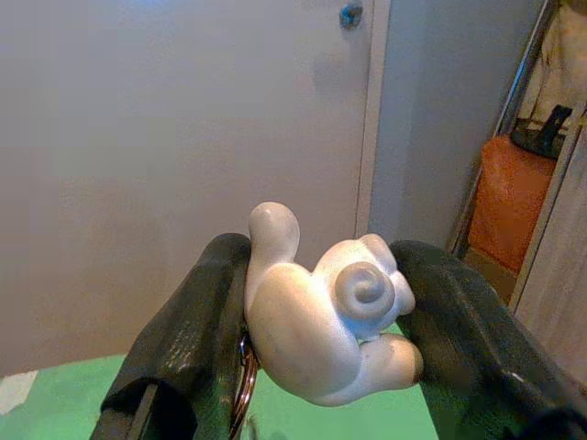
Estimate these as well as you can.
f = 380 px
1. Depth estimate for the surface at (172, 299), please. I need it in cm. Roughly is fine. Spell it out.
seven centimetres
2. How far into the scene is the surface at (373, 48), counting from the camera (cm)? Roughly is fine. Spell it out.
seventy-eight centimetres
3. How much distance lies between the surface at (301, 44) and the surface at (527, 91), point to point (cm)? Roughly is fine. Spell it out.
sixty centimetres
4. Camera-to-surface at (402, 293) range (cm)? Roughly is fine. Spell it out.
eight centimetres
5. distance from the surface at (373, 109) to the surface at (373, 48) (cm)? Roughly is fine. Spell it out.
thirteen centimetres
